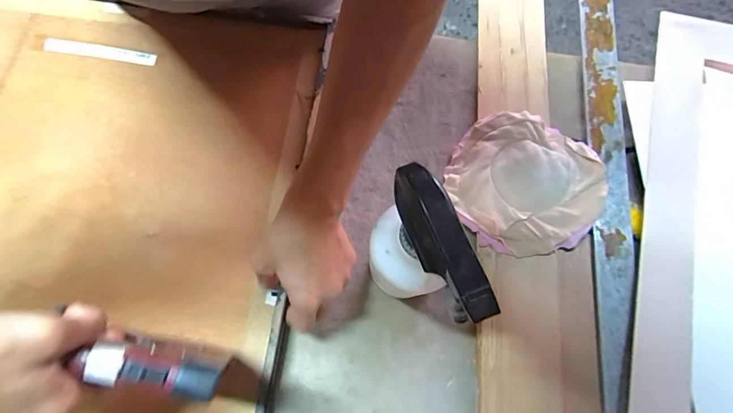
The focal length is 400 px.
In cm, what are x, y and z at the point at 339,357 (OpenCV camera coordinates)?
(-2.8, 15.1, 40.1)

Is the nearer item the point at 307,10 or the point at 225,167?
the point at 225,167

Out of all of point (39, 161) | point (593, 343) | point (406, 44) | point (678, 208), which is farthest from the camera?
point (678, 208)

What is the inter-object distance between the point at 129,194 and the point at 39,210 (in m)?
0.088

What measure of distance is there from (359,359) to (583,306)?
0.230 m

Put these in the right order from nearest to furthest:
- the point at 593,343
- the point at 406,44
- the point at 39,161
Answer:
1. the point at 406,44
2. the point at 593,343
3. the point at 39,161

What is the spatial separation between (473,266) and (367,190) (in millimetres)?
266

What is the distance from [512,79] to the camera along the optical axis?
18.58 inches

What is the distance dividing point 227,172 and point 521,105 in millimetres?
340

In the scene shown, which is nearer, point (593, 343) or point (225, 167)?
point (593, 343)

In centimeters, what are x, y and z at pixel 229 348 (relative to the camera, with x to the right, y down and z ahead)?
(-13.3, 13.8, 38.8)

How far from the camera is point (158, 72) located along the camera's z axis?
1.525 ft

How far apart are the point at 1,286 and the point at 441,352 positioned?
17.13 inches

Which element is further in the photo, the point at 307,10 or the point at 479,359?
the point at 307,10

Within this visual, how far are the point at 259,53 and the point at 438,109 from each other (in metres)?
0.219

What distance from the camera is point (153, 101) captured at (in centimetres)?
45.7

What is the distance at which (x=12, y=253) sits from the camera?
40.0cm

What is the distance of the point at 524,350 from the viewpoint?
1.273 ft

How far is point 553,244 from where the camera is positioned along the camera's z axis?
410mm

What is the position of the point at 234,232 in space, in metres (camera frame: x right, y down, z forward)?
(-0.136, 0.027, 0.412)

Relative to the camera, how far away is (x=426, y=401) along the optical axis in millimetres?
389

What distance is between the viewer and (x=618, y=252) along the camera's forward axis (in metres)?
0.400

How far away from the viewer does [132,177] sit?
42.9 cm
